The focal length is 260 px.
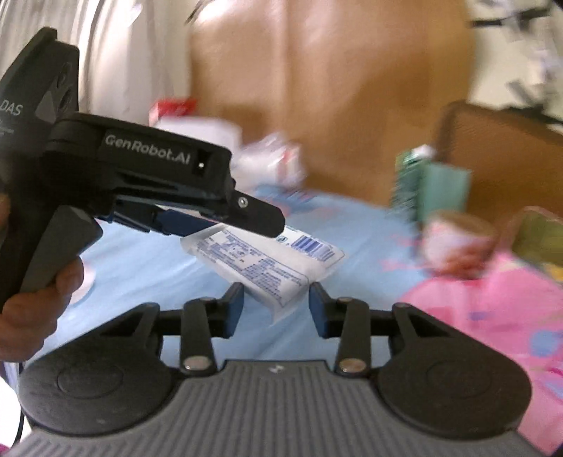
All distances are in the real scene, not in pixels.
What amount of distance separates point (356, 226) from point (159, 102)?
0.545 meters

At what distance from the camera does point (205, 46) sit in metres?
0.629

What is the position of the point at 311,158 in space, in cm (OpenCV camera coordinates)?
(8.6, -15.2, 57.9)

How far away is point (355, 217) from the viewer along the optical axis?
39.4 cm

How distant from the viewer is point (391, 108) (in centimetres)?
44.3

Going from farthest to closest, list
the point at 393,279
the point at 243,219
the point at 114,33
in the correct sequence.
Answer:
the point at 114,33, the point at 393,279, the point at 243,219

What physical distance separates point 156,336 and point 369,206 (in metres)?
0.448

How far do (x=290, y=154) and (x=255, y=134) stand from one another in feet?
0.646

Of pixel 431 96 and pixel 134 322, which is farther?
pixel 431 96

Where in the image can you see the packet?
(260, 260)

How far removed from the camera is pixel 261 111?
24.18 inches

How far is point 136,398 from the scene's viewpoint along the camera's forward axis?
0.040 metres

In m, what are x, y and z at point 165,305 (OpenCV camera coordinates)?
(-0.088, 0.065, 0.194)

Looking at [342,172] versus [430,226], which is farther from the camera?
[342,172]

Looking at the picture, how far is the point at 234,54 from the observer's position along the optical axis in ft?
1.946

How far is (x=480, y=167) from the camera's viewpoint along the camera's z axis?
1.181 feet

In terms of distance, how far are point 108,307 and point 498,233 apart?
595 mm

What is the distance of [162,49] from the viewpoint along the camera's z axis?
0.711 metres

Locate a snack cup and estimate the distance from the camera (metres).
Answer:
[457,239], 0.233 metres
